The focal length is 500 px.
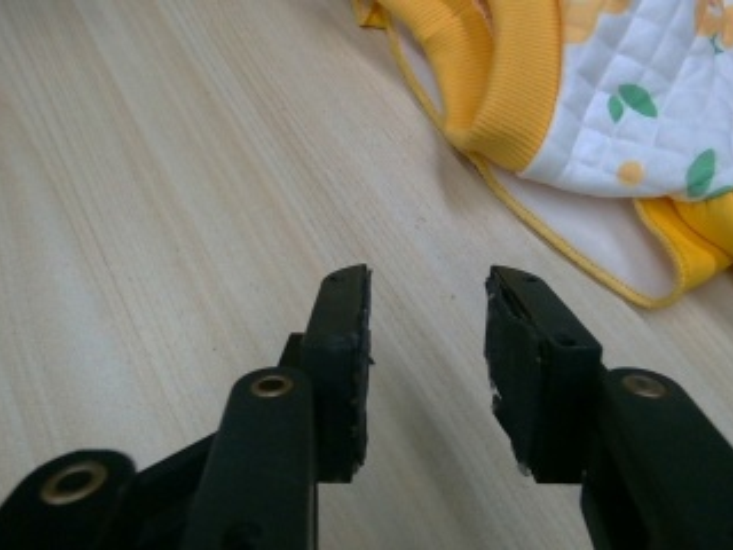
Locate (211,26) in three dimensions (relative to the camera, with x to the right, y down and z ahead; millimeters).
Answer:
(-60, -97, 196)

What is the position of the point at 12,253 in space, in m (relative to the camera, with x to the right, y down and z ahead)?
(-0.112, -0.007, 0.161)

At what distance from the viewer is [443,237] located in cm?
15.8

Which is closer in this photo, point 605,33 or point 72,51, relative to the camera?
point 605,33

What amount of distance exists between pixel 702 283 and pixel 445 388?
8.5 cm

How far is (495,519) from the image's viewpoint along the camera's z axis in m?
0.127

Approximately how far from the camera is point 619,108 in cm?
14.8

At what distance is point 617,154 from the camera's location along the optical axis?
0.488 ft

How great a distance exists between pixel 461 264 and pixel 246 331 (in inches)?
2.69

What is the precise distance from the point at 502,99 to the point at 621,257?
2.44 inches

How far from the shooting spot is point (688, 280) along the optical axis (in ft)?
0.461

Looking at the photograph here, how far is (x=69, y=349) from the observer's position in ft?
0.486

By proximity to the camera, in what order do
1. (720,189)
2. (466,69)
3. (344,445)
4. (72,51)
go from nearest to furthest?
(344,445) < (720,189) < (466,69) < (72,51)

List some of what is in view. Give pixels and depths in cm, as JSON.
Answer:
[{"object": "garment", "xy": [681, 104], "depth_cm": 14.6}]

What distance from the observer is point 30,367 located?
147 mm

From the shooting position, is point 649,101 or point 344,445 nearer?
point 344,445

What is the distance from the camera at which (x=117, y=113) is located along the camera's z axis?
0.593 ft

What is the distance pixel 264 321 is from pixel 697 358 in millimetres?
128
